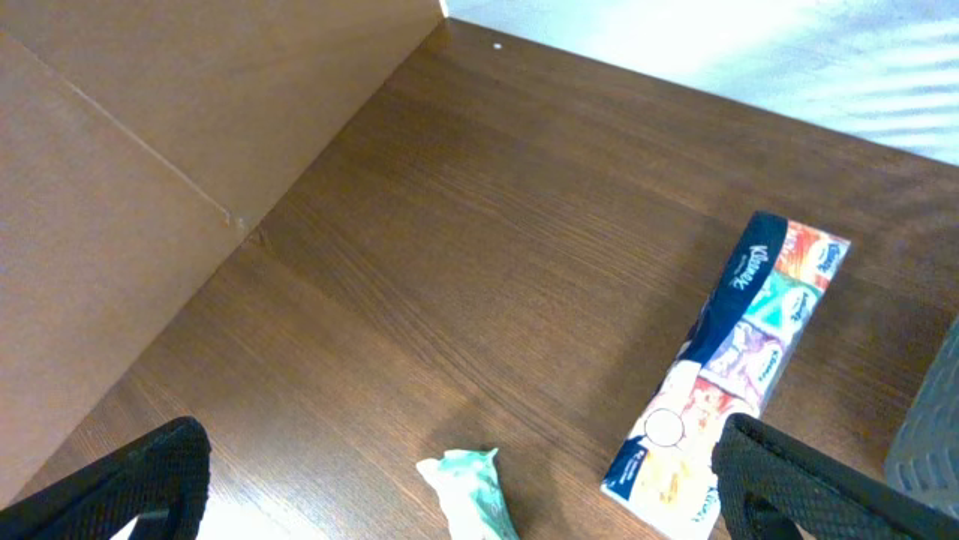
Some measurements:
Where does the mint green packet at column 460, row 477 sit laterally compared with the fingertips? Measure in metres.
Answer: left 0.015 metres
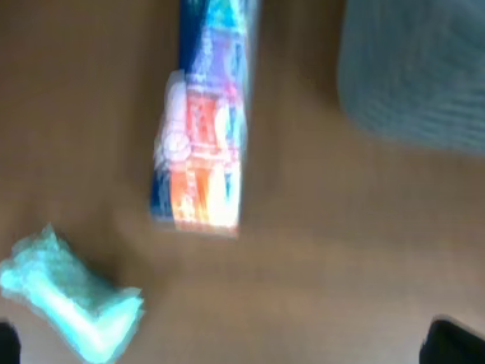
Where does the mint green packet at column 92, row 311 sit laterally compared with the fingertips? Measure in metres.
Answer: left 0.118 metres
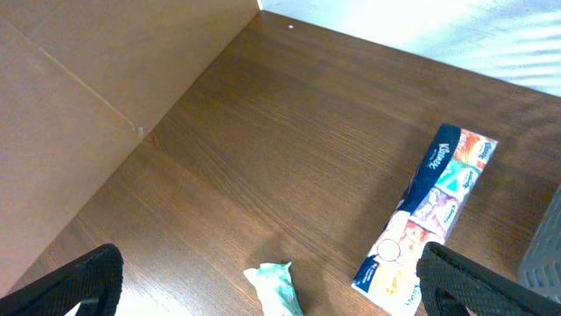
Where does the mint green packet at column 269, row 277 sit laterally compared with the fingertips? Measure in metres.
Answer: left 0.015 metres
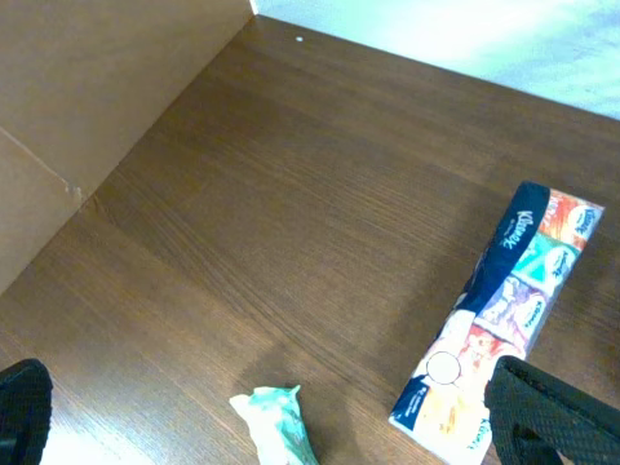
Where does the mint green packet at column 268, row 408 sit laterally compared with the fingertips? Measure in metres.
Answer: left 0.015 metres
